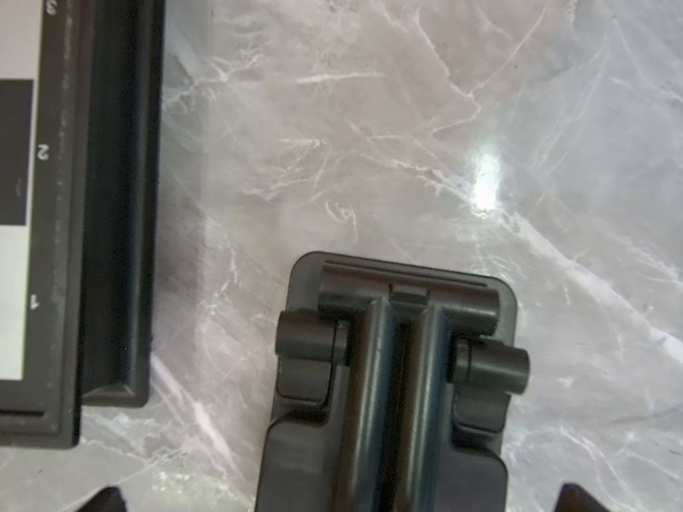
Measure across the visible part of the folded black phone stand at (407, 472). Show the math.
Actual size ≈ 6.8 cm
Edges: (262, 453), (507, 486)
Size in pixels = √((507 - 262)² + (486 - 453)²) = 247 px
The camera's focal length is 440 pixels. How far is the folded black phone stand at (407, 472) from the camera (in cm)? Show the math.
Distance = focal length × actual size / size in pixels = 440 × 6.8 / 247 = 12.1 cm
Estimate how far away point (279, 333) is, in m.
0.12
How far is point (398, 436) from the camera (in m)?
0.12
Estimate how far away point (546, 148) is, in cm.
14.3
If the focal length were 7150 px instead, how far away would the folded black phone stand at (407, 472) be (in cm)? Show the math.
Distance = focal length × actual size / size in pixels = 7150 × 6.8 / 247 = 196.8 cm
